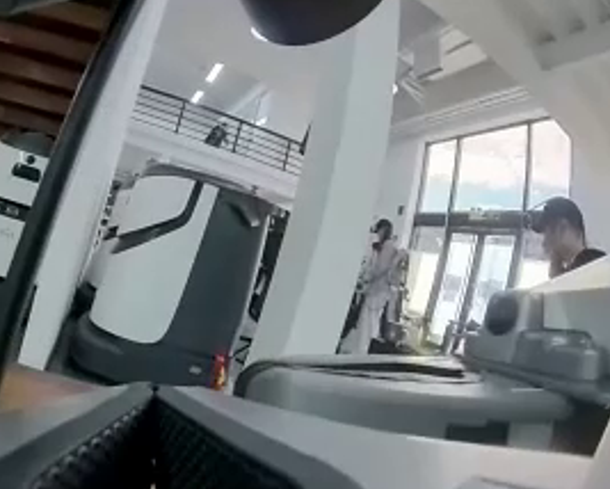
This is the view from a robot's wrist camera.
Q: What's the depth to the hall at <172, 273>, in centimetres? Roughly is fine.
A: 141
